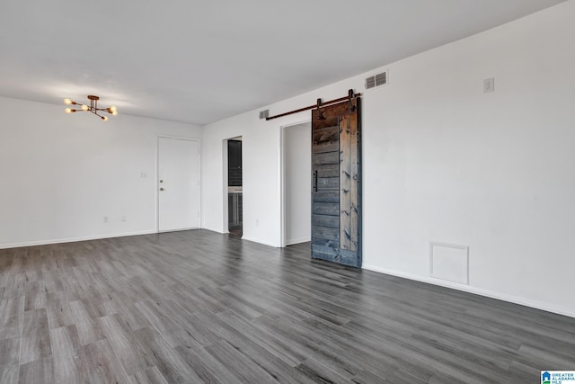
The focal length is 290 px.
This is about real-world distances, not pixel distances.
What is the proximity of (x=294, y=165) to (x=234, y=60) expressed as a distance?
242 centimetres

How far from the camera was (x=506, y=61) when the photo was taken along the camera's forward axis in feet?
8.72

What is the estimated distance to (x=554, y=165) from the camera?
2.43 m

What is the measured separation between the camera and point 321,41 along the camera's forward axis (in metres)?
2.94

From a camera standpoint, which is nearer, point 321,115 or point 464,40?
point 464,40

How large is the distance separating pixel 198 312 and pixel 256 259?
1.78 metres

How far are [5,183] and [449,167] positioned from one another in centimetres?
668

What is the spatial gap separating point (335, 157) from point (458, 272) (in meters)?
2.04

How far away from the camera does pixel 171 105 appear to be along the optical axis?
5.34 meters

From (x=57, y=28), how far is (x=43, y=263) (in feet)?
10.3

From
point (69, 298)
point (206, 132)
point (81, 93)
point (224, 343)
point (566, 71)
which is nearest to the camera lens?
point (224, 343)

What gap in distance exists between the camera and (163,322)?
2318 mm

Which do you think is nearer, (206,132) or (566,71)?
(566,71)

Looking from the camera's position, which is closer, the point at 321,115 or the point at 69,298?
the point at 69,298

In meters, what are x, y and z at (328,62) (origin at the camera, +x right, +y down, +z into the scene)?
(0.48, -1.53, 3.43)

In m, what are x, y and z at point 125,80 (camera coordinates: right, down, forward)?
(-2.22, -1.53, 3.98)

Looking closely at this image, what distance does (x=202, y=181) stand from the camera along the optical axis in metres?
7.17

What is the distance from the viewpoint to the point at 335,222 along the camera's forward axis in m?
4.11

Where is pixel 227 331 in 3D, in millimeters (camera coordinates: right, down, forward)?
(-449, 1046, 2178)

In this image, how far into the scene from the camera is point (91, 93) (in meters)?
4.55

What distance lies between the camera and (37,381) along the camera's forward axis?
5.31 feet

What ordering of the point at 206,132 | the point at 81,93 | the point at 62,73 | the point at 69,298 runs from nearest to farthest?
the point at 69,298 → the point at 62,73 → the point at 81,93 → the point at 206,132

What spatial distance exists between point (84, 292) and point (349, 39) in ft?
12.2
